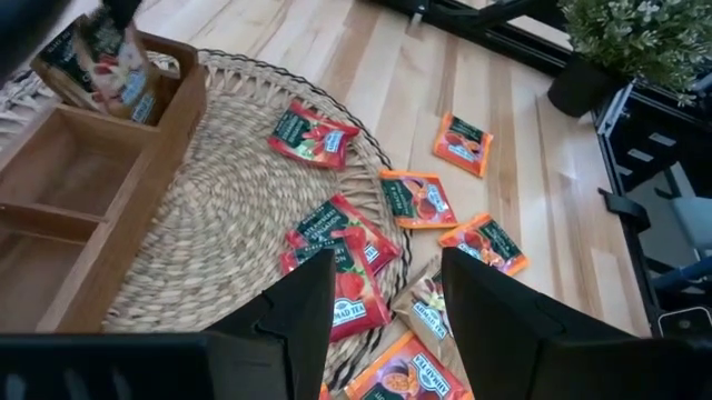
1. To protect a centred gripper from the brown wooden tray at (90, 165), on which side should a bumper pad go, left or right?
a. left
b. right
a
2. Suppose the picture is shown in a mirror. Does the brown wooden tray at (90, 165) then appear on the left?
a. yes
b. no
b
